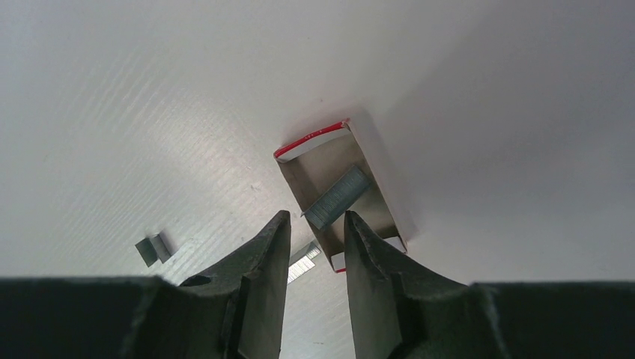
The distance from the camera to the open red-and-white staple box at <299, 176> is 156 mm.
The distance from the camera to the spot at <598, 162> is 127 mm.
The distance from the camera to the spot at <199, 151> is 168 mm.
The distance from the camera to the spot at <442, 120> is 135 mm.
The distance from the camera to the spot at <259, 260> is 87 mm.
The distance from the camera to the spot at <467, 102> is 130 mm.
